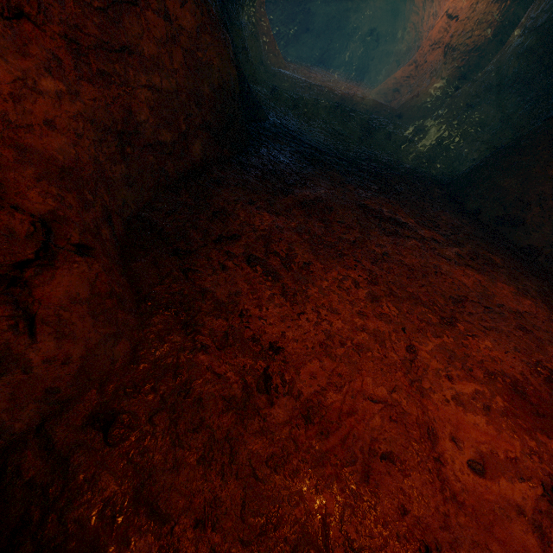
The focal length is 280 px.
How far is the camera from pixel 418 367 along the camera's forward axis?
5.60 ft

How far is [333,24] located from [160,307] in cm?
1625

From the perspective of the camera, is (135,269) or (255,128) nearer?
(135,269)

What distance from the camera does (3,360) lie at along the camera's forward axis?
0.89m

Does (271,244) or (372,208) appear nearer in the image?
(271,244)

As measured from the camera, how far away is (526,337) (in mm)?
2104

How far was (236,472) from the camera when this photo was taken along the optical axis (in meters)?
1.08

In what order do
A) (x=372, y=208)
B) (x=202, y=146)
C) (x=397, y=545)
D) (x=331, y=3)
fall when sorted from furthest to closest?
(x=331, y=3), (x=372, y=208), (x=202, y=146), (x=397, y=545)

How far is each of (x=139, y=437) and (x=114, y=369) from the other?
31 centimetres

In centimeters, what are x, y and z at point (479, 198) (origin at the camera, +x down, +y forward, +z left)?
(-109, 386, -283)

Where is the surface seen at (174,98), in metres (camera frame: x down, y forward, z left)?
(-1.38, 2.15, 0.80)

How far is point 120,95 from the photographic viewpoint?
1.71 meters

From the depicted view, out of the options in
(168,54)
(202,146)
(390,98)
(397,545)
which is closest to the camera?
(397,545)

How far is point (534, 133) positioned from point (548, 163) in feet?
2.04

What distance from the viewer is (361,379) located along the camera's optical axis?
5.04ft

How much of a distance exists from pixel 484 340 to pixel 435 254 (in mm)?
950

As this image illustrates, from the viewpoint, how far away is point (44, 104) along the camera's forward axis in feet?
4.07

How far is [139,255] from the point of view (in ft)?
5.29

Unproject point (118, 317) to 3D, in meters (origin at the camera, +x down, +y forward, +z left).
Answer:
(0.19, 1.25, 0.72)

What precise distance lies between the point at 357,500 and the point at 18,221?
1.71 metres

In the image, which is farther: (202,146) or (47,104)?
(202,146)

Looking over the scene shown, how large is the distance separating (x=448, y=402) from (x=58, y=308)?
1981mm

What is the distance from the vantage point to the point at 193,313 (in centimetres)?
152
